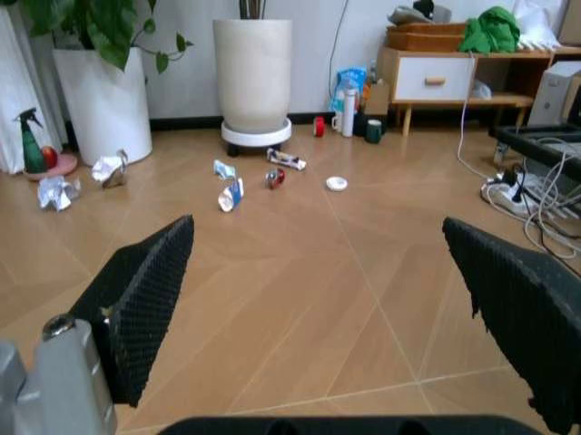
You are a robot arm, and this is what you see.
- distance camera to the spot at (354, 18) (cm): 186.7
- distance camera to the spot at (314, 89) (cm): 197.7
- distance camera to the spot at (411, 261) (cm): 92.8
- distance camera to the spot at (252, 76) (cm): 138.9
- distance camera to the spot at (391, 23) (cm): 190.9
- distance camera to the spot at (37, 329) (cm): 70.3
